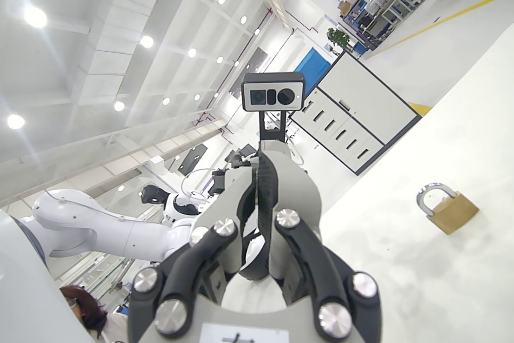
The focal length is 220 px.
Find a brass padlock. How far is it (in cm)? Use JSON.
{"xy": [448, 210], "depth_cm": 23.7}
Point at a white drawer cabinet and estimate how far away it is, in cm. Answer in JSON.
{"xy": [353, 122], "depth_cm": 196.4}
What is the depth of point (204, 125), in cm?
624.0
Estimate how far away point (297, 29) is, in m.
5.671
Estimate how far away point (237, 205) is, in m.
0.105
